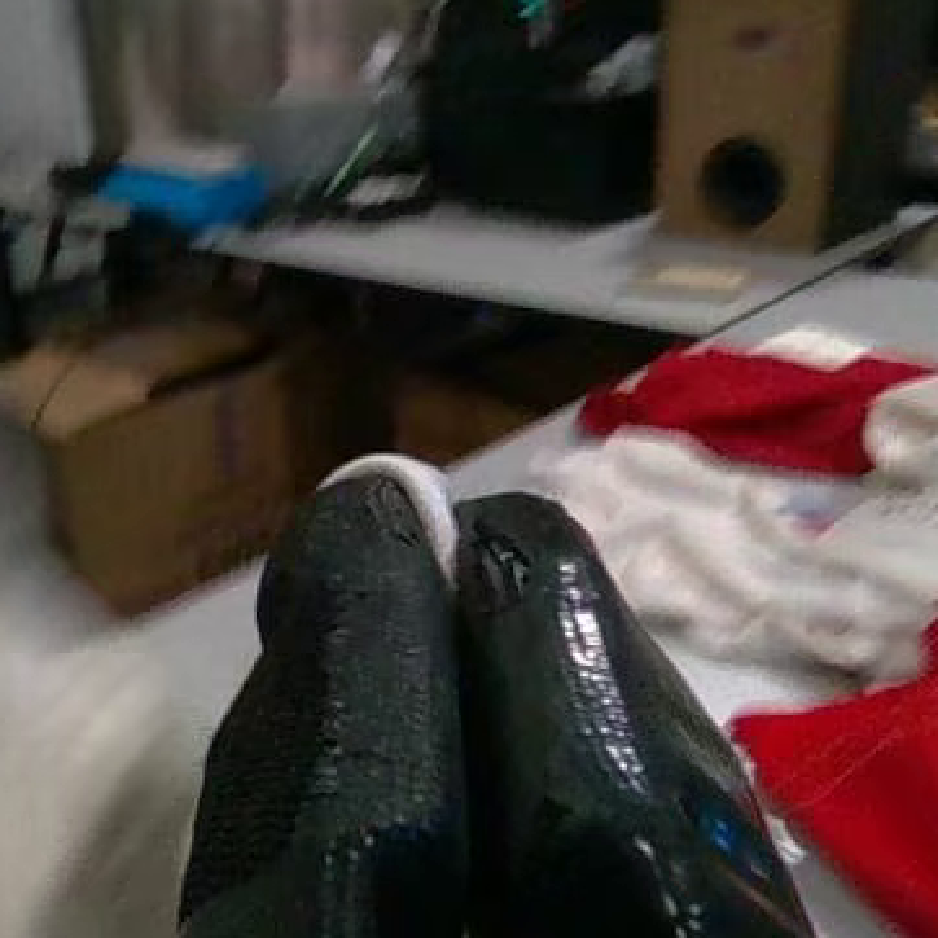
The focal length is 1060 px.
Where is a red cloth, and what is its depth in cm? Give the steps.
Pixel: (760, 408)
Edges: (587, 402), (867, 416)
Apparent span = √((867 − 587)² + (416 − 402)²) = 280 px
Actual span ≈ 19.7 cm
Depth = focal length × actual span ÷ apparent span = 1060 × 19.7 ÷ 280 = 74.6 cm
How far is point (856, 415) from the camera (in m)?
0.736
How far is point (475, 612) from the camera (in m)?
0.074
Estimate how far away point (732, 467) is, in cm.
71.4
